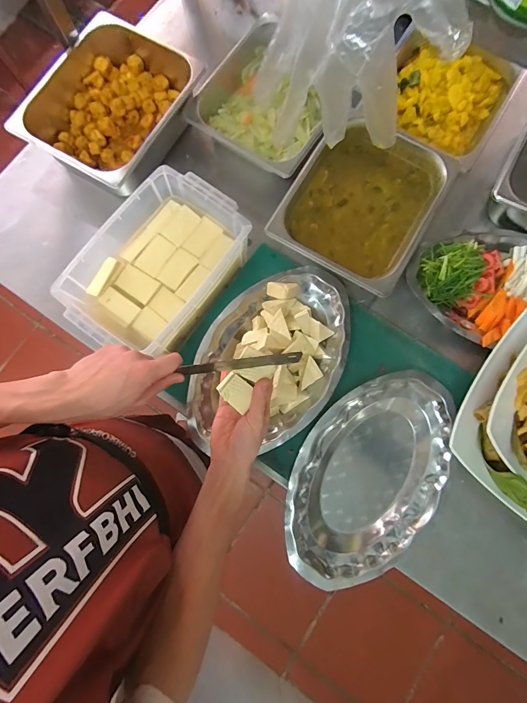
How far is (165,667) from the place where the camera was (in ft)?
1.158

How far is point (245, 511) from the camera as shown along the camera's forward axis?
155.0 cm

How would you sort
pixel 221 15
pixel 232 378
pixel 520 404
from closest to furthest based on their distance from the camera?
pixel 232 378
pixel 520 404
pixel 221 15

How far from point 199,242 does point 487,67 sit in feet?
2.663

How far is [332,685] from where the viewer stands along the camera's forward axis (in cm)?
136.8

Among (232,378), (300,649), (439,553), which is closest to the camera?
(232,378)

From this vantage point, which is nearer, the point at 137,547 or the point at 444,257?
the point at 137,547

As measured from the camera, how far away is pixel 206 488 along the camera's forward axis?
46.5 centimetres

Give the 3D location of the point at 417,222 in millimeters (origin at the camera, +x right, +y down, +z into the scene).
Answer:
(324, -270, 723)

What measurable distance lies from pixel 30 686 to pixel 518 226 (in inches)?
38.98

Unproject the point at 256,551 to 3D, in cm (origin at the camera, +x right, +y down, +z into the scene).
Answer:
(-3.4, 90.4, 155.5)

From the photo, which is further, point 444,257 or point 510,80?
point 510,80

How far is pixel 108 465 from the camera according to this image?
41.4 cm

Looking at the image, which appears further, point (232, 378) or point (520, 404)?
point (520, 404)

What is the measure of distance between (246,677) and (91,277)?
5.390 ft

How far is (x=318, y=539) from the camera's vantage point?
0.593 m

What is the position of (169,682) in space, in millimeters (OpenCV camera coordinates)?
(-94, 332, 345)

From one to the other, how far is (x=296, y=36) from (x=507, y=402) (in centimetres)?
56.5

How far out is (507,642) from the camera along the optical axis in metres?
0.610

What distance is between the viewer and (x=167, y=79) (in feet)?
2.709

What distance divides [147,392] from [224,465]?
14.8cm

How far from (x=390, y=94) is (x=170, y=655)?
642 mm

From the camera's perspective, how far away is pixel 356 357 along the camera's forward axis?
701 mm
